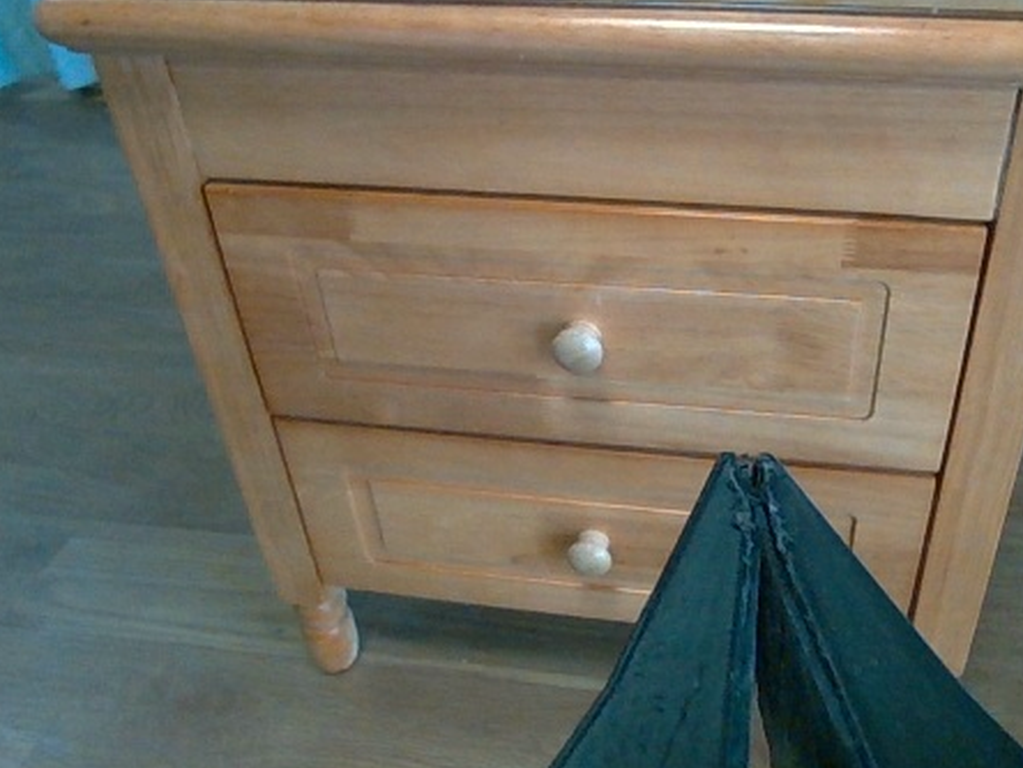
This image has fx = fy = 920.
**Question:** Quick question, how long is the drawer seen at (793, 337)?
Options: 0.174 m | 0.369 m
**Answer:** 0.369 m

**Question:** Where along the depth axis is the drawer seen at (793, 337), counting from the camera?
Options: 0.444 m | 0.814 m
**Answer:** 0.444 m

